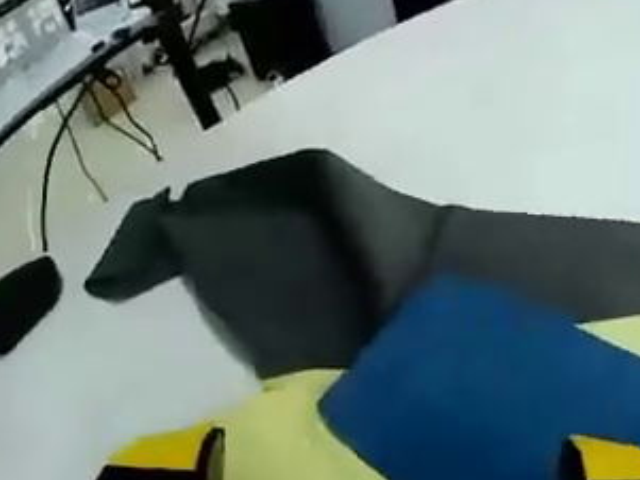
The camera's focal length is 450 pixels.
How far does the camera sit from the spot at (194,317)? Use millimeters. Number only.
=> 248
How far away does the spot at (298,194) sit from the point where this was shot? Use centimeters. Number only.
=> 26.7
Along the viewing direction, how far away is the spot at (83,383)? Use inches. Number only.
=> 9.4
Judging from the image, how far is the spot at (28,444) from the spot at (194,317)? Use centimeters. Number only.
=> 14.4
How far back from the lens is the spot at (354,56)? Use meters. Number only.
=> 0.461
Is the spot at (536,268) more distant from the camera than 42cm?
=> Nope
